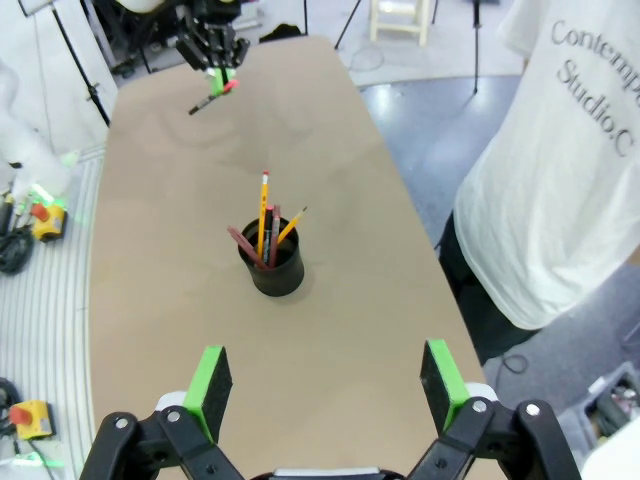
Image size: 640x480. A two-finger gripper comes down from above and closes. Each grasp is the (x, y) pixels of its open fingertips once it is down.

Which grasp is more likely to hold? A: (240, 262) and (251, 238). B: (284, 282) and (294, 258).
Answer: A

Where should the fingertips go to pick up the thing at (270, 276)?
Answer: [[240, 270], [268, 251]]

